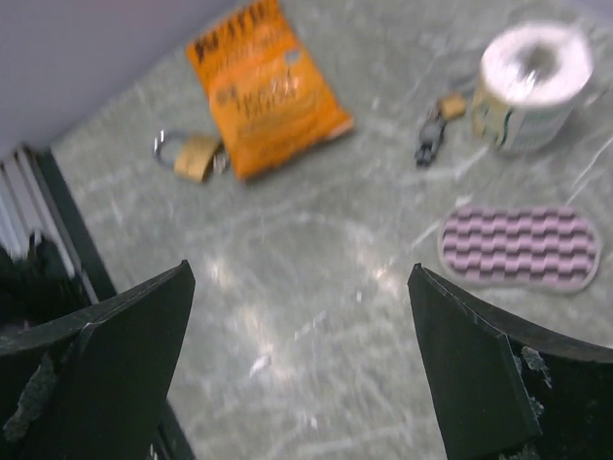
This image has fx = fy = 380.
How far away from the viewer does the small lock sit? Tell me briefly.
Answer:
About 470 millimetres.
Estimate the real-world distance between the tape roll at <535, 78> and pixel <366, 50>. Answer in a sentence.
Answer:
The distance is about 250 millimetres.
